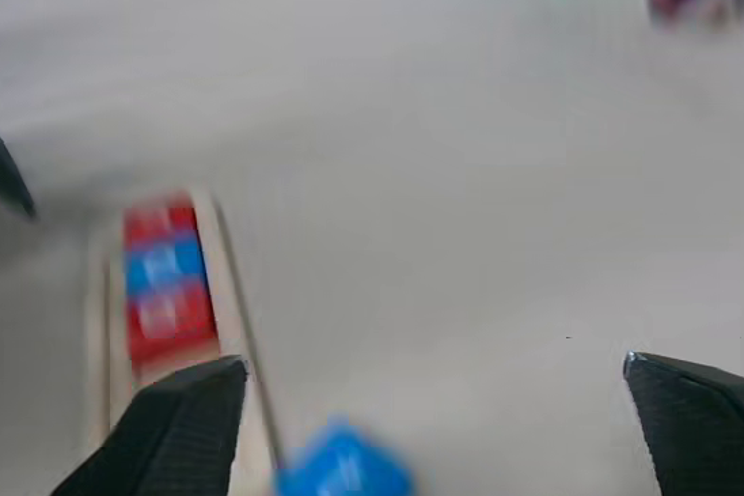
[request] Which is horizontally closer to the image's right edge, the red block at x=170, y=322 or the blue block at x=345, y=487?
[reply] the blue block
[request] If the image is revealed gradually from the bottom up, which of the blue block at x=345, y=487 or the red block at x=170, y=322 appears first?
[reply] the blue block
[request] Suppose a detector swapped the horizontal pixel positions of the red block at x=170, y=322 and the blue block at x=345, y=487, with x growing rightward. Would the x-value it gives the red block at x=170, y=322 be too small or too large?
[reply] too large
